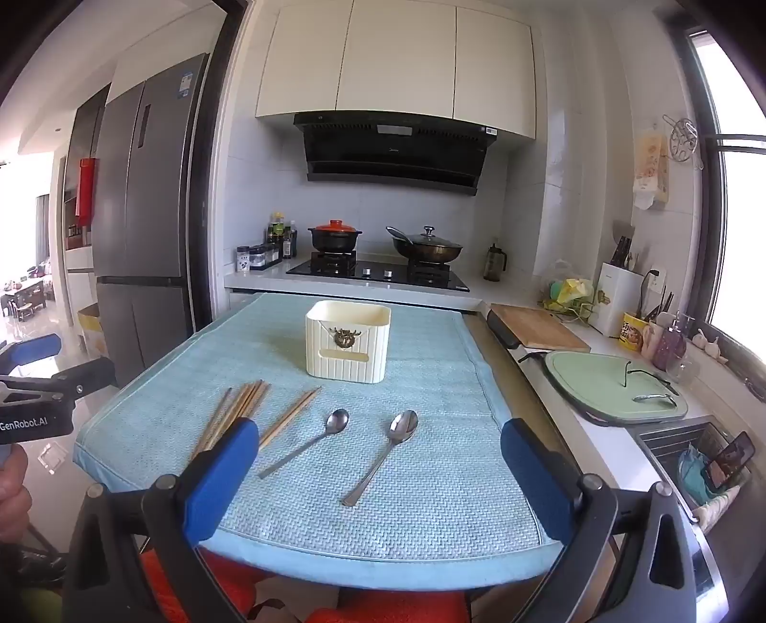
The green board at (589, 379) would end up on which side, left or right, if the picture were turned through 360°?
right
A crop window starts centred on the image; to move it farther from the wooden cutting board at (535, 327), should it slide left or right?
left
